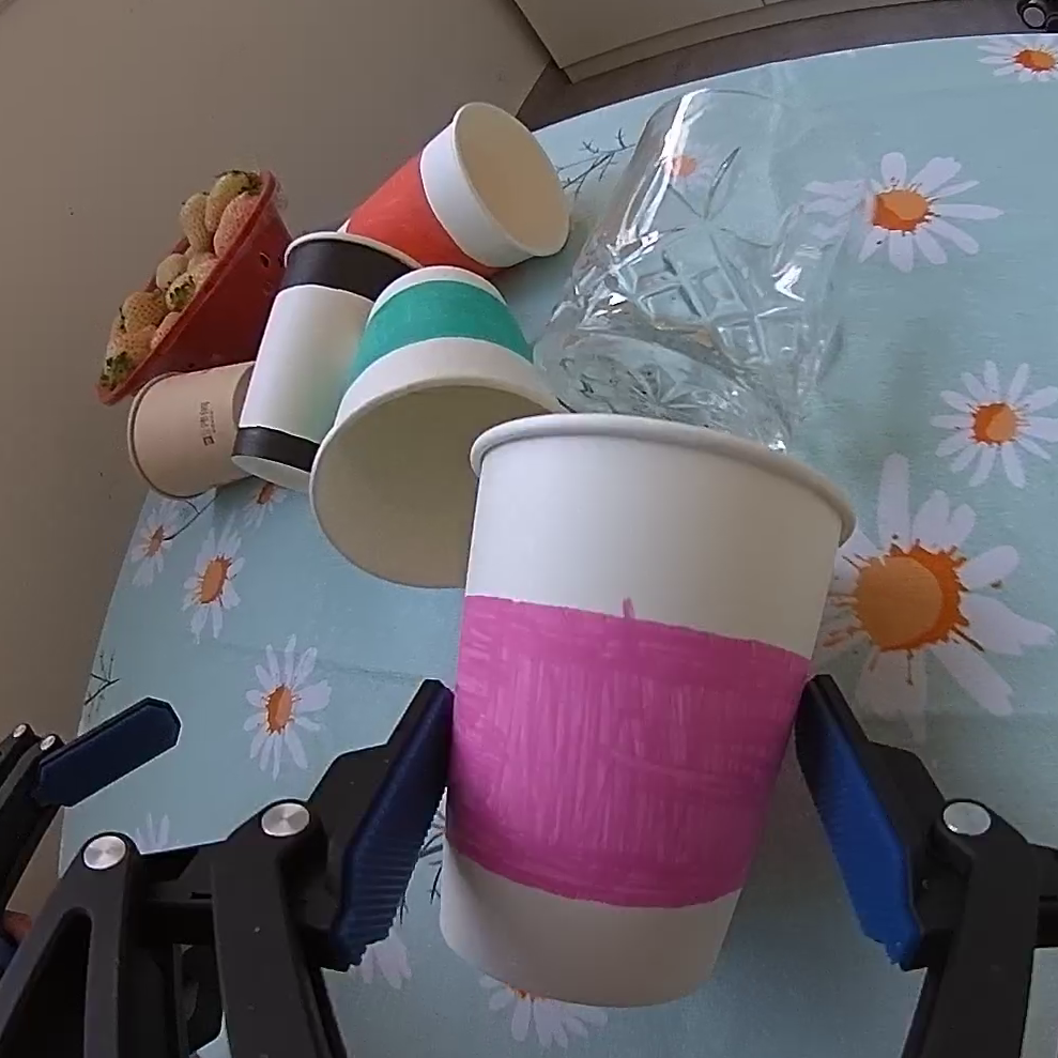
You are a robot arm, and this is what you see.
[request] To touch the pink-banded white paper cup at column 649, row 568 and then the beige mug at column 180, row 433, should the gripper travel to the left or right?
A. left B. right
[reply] A
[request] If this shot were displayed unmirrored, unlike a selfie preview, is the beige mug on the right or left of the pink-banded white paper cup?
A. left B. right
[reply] A
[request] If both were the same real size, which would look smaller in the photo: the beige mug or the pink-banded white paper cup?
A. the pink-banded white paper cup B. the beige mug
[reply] B
